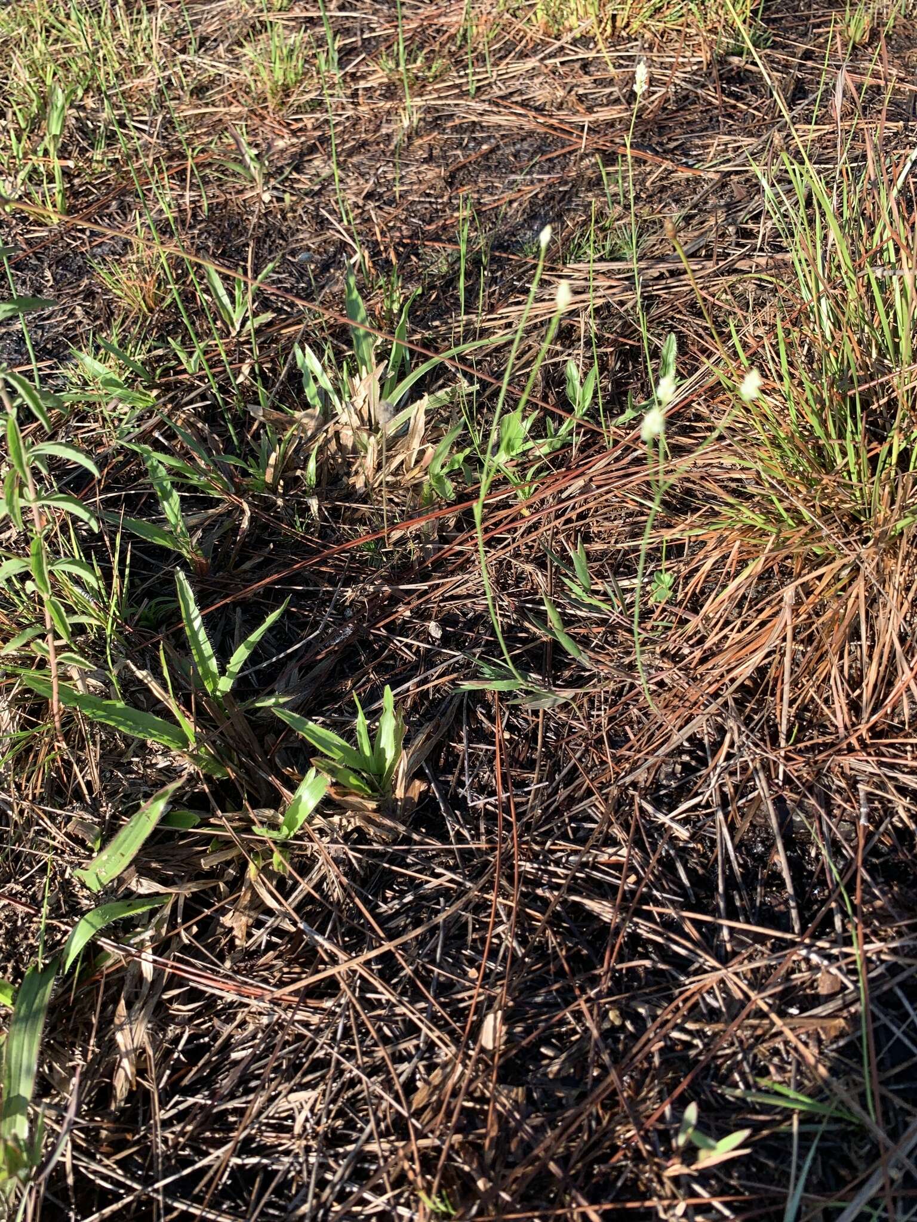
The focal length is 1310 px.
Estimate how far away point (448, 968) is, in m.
0.86
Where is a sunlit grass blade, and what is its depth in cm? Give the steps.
Location: (197, 635)
Edge pixels: (179, 570), (215, 694)
Span in the image = √((215 - 179)² + (694 - 570)²) = 129 px
Physical span ≈ 9.5 cm
Distance = focal length × physical span / span in the image = 1310 × 9.5 / 129 = 96.5 cm
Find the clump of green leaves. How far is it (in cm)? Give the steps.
Location: (360, 758)
Edge pixels: (274, 711), (397, 761)
Span in the image = √((397 - 274)² + (761 - 711)²) = 133 px
Physical span ≈ 9.4 cm
Distance = focal length × physical span / span in the image = 1310 × 9.4 / 133 = 92.6 cm
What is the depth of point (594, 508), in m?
1.05
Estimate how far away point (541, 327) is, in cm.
118.6
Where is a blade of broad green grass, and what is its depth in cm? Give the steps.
Location: (122, 720)
Edge pixels: (19, 673), (222, 771)
Span in the image = √((222 - 19)² + (771 - 673)²) = 225 px
Physical span ≈ 15.9 cm
Distance = focal length × physical span / span in the image = 1310 × 15.9 / 225 = 92.6 cm
